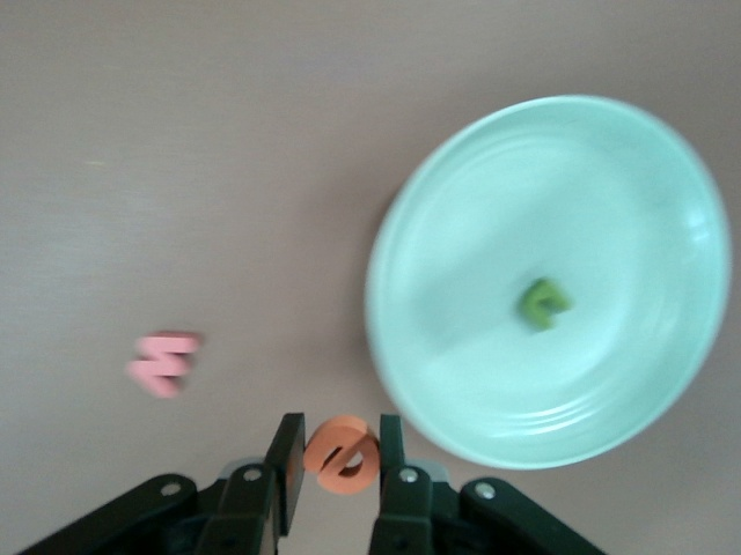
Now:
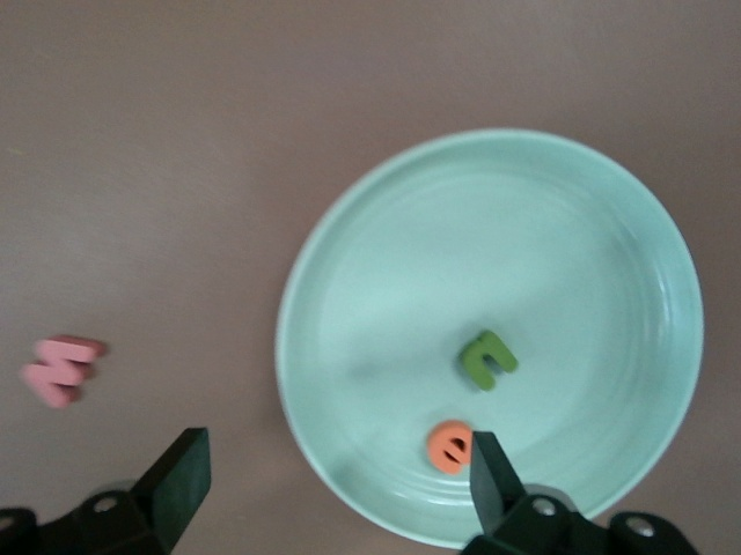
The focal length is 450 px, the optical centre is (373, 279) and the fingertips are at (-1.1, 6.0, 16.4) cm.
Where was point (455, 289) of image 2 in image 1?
[511, 246]
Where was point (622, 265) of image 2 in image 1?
[650, 206]
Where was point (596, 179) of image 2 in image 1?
[625, 133]
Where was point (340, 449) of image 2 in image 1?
[429, 393]
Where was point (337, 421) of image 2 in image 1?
[423, 368]
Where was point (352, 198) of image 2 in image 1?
[427, 174]
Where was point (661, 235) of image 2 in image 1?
[683, 176]
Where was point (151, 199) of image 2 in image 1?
[226, 198]
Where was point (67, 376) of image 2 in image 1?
[169, 368]
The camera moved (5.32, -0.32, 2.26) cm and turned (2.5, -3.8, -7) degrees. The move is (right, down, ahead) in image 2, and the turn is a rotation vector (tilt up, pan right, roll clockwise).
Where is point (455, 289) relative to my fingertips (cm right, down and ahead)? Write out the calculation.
Match in image 1: (511, 246)
Lens distortion: small
Without the rotation = (511, 246) rotated by (-2.5, 3.8, 7) degrees = (546, 284)
Disparity in x = 546 - 455 = 91 px
Pixels from centre = 546 - 373 = 173 px
Depth = (focal length * move right - pixels from centre * move ahead) / disparity = (450 * 5.32 - 173 * 2.26) / 91 = (2394 - 390.98) / 91 = 2003.02 / 91 = 22.0 cm
Right of the camera = (x - centre x) * depth / focal length = (455 - 373) * 22.0 / 450 = 4.0 cm
Down from the camera = (y - centre y) * depth / focal length = (289 - 279) * 22.0 / 450 = 0.5 cm
From the fingertips = (right, down, depth) - fingertips = (4.0, 0.5, 22.0) - (-1.1, 6.0, 16.4) = (5.1, -5.5, 5.6) cm
Between the fingers? no
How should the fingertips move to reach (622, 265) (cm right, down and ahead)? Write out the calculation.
Match in image 1: (650, 206)
Lens distortion: small
Without the rotation = (650, 206) rotated by (-2.5, 3.8, 7) degrees = (698, 261)
Disparity in x = 698 - 622 = 76 px
Pixels from centre = 698 - 373 = 325 px
Depth = (focal length * move right - pixels from centre * move ahead) / disparity = (450 * 5.32 - 325 * 2.26) / 76 = (2394 - 734.5) / 76 = 1659.5 / 76 = 21.8 cm
Right of the camera = (x - centre x) * depth / focal length = (622 - 373) * 21.8 / 450 = 12.1 cm
Down from the camera = (y - centre y) * depth / focal length = (265 - 279) * 21.8 / 450 = -0.7 cm
From the fingertips = (right, down, depth) - fingertips = (12.1, -0.7, 21.8) - (-1.1, 6.0, 16.4) = (13.2, -6.7, 5.4) cm
Between the fingers? no
